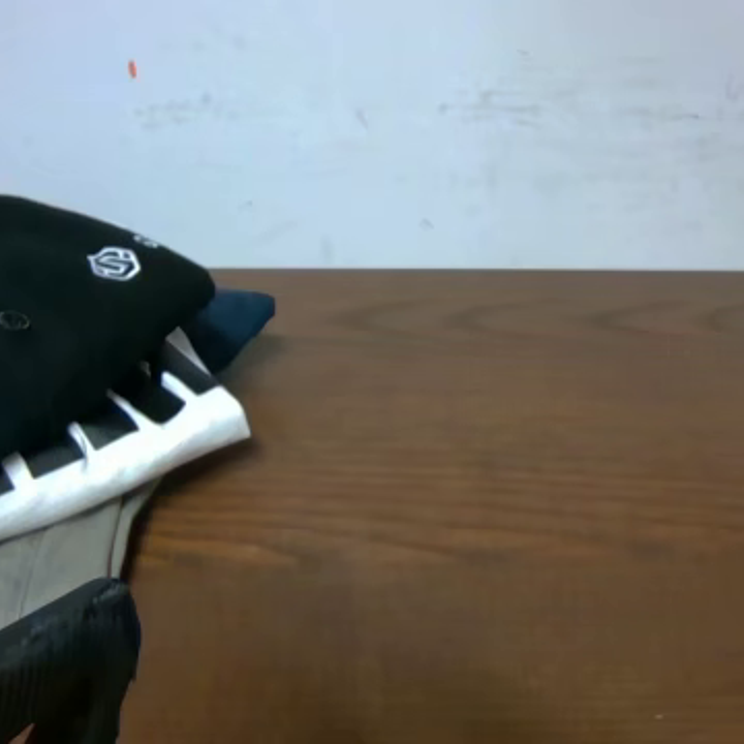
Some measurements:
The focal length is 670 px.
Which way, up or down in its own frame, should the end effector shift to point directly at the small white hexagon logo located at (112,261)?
It's down.
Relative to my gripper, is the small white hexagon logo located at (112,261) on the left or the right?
I'm going with left.
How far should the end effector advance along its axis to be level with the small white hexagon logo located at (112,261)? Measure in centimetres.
It's 26.1 cm.
